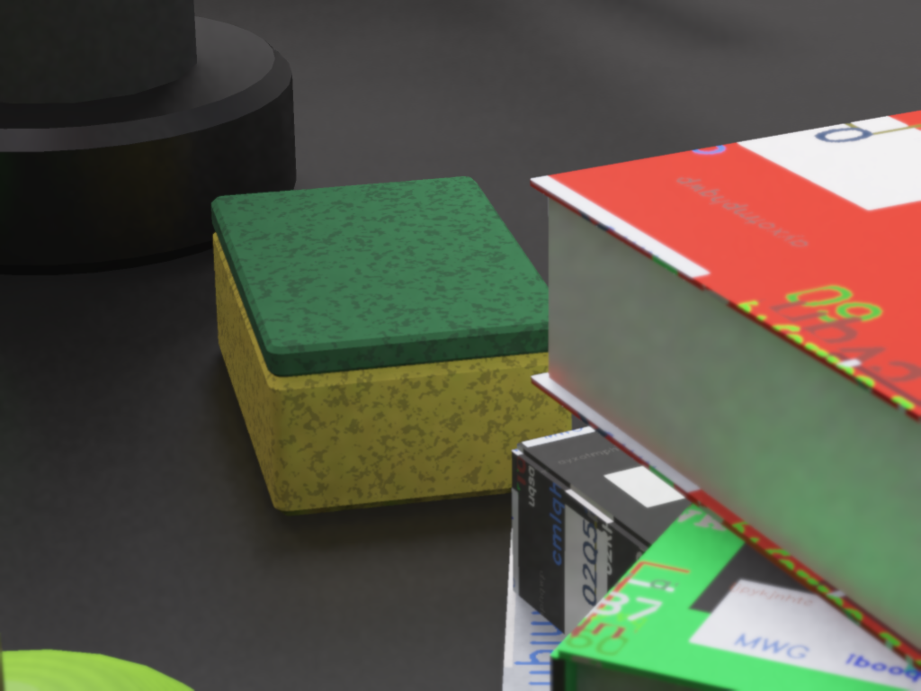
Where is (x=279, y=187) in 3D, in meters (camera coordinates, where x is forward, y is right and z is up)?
(0.627, -0.043, 0.038)

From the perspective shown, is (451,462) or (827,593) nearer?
(827,593)

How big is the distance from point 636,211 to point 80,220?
271 millimetres

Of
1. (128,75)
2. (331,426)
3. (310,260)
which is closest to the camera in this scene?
(331,426)

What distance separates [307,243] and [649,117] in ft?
0.680

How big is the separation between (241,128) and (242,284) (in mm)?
114

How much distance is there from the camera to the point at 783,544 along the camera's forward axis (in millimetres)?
316

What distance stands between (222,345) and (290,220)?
3.4 centimetres

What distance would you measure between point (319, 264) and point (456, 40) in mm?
282

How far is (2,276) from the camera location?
0.599 metres

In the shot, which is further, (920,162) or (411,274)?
(411,274)

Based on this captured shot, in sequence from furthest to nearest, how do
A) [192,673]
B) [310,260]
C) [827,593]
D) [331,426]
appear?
[310,260] > [331,426] > [192,673] > [827,593]

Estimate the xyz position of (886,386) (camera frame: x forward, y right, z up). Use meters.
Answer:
(0.288, 0.047, -0.004)

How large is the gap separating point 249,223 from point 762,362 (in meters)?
0.231

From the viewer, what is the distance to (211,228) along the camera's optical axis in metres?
0.607

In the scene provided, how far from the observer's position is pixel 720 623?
0.989 feet

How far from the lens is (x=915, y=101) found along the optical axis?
2.342 feet

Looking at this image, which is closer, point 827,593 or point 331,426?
point 827,593

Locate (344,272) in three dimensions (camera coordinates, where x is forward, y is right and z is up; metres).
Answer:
(0.502, -0.022, 0.014)

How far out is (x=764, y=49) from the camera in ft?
2.504

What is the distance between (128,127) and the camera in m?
0.589

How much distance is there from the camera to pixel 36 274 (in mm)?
599

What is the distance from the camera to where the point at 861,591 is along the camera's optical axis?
0.991 ft
